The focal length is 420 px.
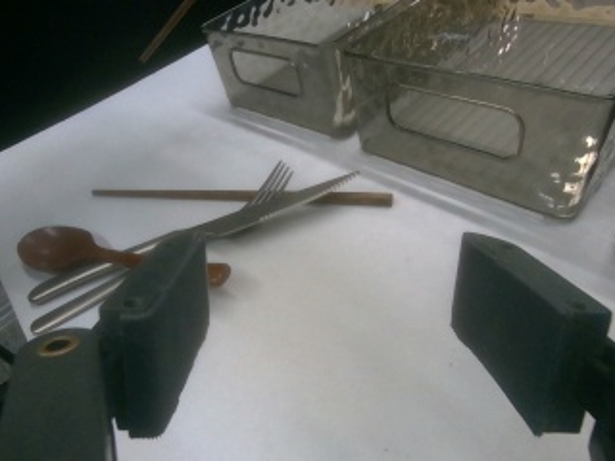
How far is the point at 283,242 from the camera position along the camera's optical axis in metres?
0.265

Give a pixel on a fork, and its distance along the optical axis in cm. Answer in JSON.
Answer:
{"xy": [256, 193], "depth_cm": 30.0}

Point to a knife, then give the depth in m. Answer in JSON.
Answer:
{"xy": [271, 214], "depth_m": 0.264}

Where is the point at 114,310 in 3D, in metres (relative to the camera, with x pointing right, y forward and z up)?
(-0.032, 0.068, -0.013)

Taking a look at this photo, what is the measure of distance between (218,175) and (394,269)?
0.553 feet

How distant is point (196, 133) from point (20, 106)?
94.7 centimetres

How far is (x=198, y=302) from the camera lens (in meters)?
0.092

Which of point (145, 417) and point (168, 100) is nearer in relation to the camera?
point (145, 417)

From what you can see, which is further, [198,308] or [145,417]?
[198,308]

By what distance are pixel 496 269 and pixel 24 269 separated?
0.324m

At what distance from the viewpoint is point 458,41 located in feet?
1.198

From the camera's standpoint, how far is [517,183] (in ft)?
0.771

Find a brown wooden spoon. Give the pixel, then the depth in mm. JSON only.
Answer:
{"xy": [79, 250], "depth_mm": 276}

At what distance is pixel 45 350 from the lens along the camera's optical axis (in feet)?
0.208

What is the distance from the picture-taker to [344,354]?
20.4cm

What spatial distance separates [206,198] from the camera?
0.314 m

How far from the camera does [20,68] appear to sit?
100.3 centimetres

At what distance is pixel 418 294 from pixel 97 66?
3.862ft

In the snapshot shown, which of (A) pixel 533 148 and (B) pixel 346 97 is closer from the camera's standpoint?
(A) pixel 533 148

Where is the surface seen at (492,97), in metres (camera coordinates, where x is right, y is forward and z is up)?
(0.093, 0.213, 0.067)
